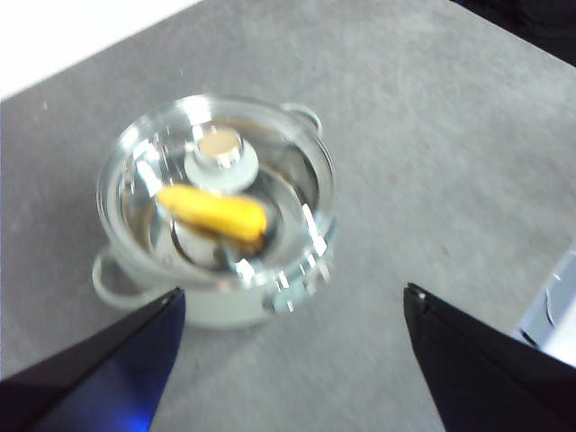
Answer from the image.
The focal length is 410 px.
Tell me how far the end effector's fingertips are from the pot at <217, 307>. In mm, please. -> 291
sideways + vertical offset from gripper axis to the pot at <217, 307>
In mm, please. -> left by 77, then down by 155
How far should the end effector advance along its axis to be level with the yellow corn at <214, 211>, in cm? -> 33.5
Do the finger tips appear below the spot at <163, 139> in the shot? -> yes
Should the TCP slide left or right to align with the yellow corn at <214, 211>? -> left
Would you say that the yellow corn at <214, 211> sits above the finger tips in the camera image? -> yes
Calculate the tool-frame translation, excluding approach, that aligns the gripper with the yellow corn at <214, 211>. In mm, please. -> left by 94, then down by 90
